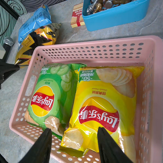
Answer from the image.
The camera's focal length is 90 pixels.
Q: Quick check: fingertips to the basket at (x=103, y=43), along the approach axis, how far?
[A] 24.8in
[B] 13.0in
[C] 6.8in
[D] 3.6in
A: [C]
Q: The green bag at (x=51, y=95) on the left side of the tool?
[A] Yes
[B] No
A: [A]
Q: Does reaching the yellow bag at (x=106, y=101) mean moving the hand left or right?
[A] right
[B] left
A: [A]
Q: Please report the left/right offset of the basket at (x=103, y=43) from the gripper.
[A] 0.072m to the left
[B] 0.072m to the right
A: [B]
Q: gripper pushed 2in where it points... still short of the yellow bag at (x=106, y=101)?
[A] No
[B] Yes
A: [B]
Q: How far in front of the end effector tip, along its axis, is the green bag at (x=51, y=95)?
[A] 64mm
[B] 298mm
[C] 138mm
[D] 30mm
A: [C]
